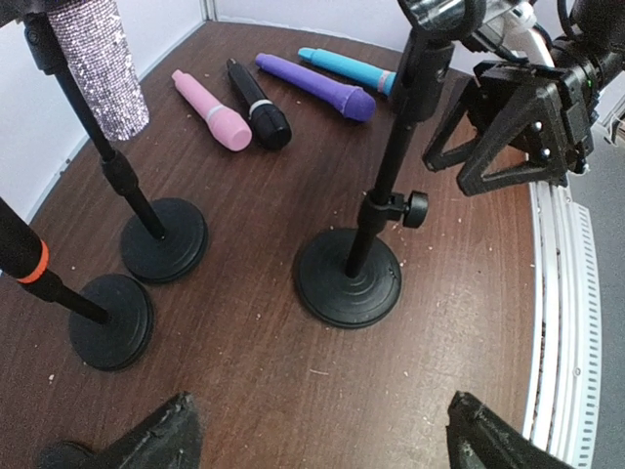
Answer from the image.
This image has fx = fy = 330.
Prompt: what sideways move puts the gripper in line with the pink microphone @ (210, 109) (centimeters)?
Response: Left: 16.0 centimeters

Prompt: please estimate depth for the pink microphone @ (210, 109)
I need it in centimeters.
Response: 41.8 centimeters

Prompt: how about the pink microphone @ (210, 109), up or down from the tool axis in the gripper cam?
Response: Up

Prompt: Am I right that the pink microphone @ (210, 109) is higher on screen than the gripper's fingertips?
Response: Yes

